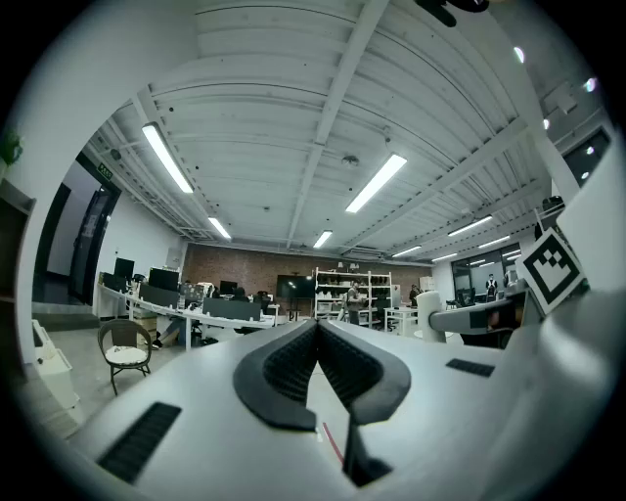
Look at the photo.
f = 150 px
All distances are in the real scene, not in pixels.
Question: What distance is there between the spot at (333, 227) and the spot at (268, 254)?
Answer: around 2.1 metres

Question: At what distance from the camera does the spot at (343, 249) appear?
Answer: around 4.5 metres

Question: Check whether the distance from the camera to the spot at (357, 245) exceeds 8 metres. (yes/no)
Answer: no

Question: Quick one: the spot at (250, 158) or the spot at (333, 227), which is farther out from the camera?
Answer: the spot at (333, 227)

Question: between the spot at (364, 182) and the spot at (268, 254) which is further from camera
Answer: the spot at (268, 254)

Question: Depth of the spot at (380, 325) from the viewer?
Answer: around 3.8 metres

